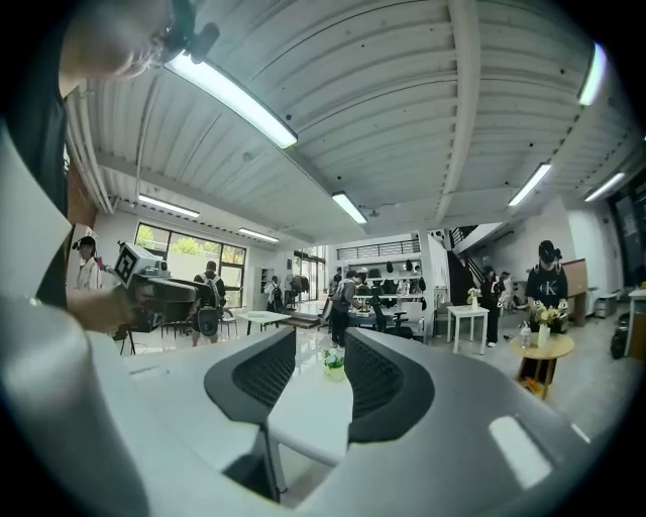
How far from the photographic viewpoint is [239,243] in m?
5.002

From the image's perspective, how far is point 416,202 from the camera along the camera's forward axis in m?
2.724

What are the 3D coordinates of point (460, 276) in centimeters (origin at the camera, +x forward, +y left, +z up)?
(474.9, -559.2, -88.7)

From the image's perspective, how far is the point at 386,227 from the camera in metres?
3.992

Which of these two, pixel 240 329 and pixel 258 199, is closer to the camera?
pixel 258 199

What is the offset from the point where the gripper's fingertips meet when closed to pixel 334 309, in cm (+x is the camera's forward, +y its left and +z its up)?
(264.9, -29.0, -99.0)

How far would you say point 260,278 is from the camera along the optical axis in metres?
5.182

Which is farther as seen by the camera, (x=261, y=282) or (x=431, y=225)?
(x=261, y=282)

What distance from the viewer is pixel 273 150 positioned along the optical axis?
1650 mm

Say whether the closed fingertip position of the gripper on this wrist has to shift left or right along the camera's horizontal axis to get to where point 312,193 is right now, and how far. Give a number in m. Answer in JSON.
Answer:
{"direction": "left", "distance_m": 0.119}

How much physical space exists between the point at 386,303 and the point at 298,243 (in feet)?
11.276

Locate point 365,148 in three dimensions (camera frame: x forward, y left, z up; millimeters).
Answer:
(1622, -571, 1289)

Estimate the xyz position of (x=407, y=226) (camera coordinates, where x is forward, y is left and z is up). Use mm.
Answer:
(3677, -2315, 715)

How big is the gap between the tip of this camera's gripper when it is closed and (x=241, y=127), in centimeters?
201.3

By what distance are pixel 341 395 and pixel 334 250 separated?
5001 millimetres

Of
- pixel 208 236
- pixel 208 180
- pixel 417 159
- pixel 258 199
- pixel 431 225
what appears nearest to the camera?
pixel 417 159

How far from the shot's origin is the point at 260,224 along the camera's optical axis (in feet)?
11.269

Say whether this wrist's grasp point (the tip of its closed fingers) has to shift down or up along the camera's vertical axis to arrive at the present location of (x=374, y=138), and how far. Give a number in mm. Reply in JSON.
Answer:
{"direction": "up", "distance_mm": 1372}

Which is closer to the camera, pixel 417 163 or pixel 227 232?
pixel 417 163

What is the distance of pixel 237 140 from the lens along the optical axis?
143.2 cm

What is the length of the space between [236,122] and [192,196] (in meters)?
1.748

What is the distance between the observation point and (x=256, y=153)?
5.494 feet

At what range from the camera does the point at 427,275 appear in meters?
3.173

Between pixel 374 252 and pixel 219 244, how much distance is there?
17.872 ft

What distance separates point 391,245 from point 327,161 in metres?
4.653

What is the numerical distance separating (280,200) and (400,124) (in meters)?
2.309

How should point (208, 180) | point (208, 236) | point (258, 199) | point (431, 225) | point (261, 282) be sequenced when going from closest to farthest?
point (208, 180) → point (258, 199) → point (431, 225) → point (208, 236) → point (261, 282)
